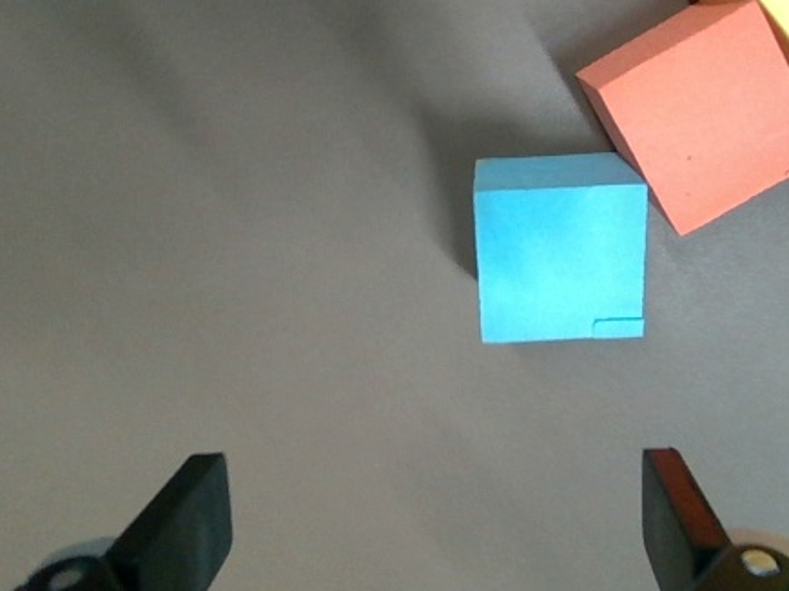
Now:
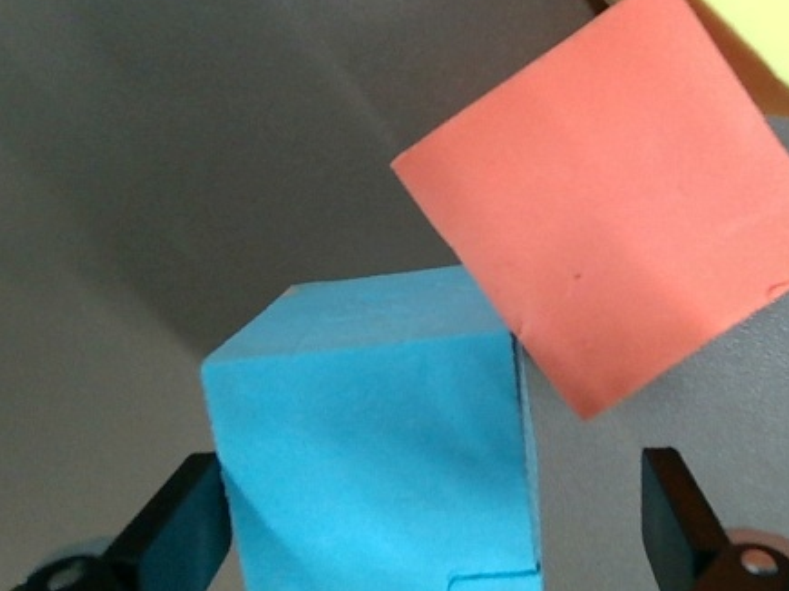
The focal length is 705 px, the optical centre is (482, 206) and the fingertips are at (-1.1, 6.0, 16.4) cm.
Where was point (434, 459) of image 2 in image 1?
[594, 252]
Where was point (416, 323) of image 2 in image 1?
[585, 179]
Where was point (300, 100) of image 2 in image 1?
[502, 41]
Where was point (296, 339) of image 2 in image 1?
[518, 182]
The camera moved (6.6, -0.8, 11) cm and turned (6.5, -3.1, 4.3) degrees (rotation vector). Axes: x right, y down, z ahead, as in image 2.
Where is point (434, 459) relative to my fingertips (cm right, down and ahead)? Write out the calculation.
Match in image 1: (594, 252)
Lens distortion: small
Corrected for the turn = (594, 252) rotated by (-6.5, 3.1, -4.3) degrees = (642, 324)
Disparity in x = 642 - 434 = 208 px
Pixels from centre = 642 - 482 = 160 px
Depth = (focal length · move right - pixels from centre · move ahead) / disparity = (705 · 6.6 - 160 · 11) / 208 = (4653 - 1760) / 208 = 2893 / 208 = 13.9 cm
Right of the camera = (x - centre x) · depth / focal length = (434 - 482) · 13.9 / 705 = -0.9 cm
Down from the camera = (y - centre y) · depth / focal length = (459 - 206) · 13.9 / 705 = 5.0 cm
From the fingertips = (right, down, depth) - fingertips = (-0.9, 5.0, 13.9) - (-1.1, 6.0, 16.4) = (0.2, -1.0, -2.5) cm
Between the fingers? maybe
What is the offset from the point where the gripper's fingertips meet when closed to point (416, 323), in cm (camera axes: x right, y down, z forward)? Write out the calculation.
Match in image 1: (585, 179)
Lens distortion: small
Corrected for the turn = (585, 179) rotated by (-6.5, 3.1, -4.3) degrees = (625, 250)
Disparity in x = 625 - 416 = 209 px
Pixels from centre = 625 - 482 = 143 px
Depth = (focal length · move right - pixels from centre · move ahead) / disparity = (705 · 6.6 - 143 · 11) / 209 = (4653 - 1573) / 209 = 3080 / 209 = 14.7 cm
Right of the camera = (x - centre x) · depth / focal length = (416 - 482) · 14.7 / 705 = -1.4 cm
Down from the camera = (y - centre y) · depth / focal length = (323 - 206) · 14.7 / 705 = 2.4 cm
From the fingertips = (right, down, depth) - fingertips = (-1.4, 2.4, 14.7) - (-1.1, 6.0, 16.4) = (-0.3, -3.6, -1.7) cm
Between the fingers? no
